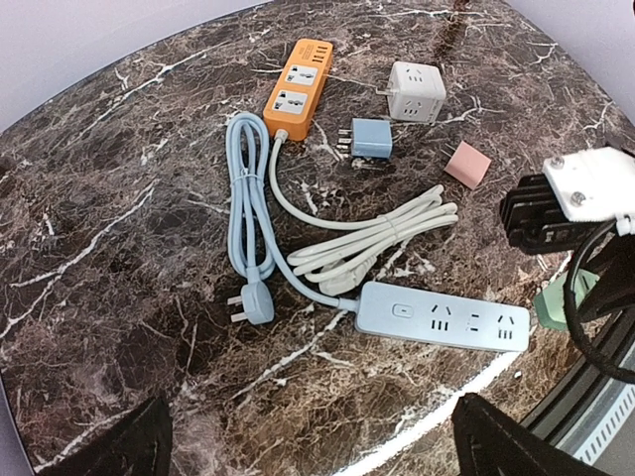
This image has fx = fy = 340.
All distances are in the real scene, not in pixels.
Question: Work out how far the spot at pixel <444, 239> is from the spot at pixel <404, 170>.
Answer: 9.1 cm

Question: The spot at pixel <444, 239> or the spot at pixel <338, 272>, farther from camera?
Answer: the spot at pixel <444, 239>

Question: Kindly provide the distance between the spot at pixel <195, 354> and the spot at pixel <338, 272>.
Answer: 15.1 cm

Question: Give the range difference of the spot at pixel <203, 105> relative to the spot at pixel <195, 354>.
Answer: 11.0 cm

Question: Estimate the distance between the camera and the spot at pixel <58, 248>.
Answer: 32.3 cm

